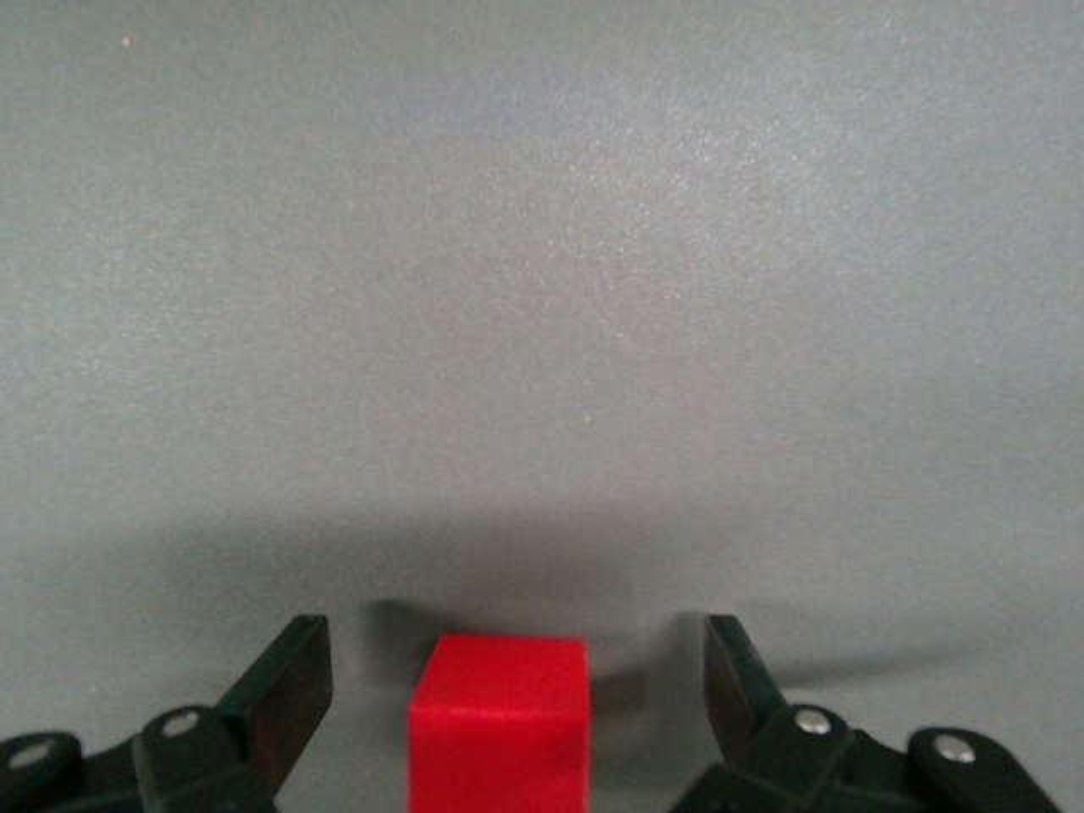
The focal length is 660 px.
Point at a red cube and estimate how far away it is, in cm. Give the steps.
Location: (502, 720)
Edge pixels: (409, 724), (590, 724)
Apparent size = 590 - 409 = 181 px
Actual size ≈ 3.1 cm
Depth = focal length * actual size / apparent size = 660 * 3.1 / 181 = 11.3 cm
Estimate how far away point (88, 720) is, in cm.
15.9
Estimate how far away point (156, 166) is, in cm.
15.6
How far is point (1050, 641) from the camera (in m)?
0.156
